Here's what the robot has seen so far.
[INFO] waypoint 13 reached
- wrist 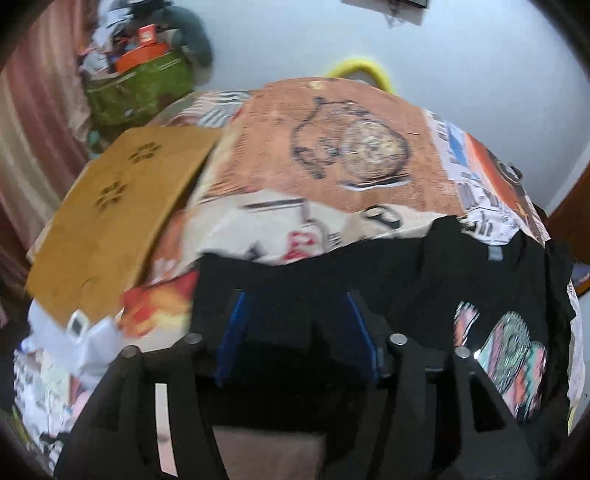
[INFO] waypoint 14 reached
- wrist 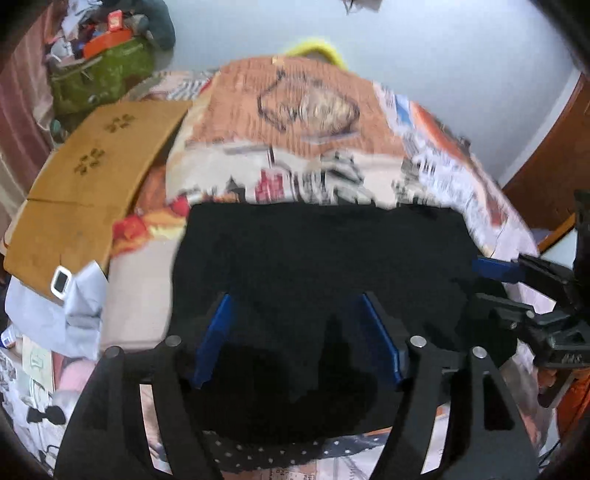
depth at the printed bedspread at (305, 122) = 16 in
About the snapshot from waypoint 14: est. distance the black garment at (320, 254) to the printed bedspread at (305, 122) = 13 in
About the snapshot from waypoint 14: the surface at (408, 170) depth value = 13 in
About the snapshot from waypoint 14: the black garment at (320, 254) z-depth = 7 in
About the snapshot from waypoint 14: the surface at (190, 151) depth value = 11 in
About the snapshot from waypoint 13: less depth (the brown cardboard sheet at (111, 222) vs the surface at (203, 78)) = the brown cardboard sheet at (111, 222)
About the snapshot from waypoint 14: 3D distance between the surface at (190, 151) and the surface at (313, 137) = 9 in
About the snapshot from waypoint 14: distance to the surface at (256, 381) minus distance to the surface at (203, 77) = -17 in
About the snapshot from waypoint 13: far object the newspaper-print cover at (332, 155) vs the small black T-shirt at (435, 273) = the newspaper-print cover
